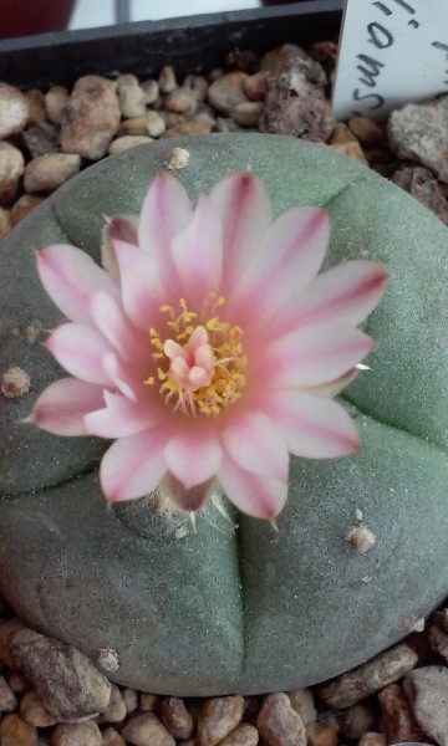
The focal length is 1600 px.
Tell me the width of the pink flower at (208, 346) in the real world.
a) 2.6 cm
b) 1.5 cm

a

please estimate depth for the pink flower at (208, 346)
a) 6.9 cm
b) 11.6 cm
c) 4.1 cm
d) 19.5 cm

b

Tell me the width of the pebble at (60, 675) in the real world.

0.6 cm

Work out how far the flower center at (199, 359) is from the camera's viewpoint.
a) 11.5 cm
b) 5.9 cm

a

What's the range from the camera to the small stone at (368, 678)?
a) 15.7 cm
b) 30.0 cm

a

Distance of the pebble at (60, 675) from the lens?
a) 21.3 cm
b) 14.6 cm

b

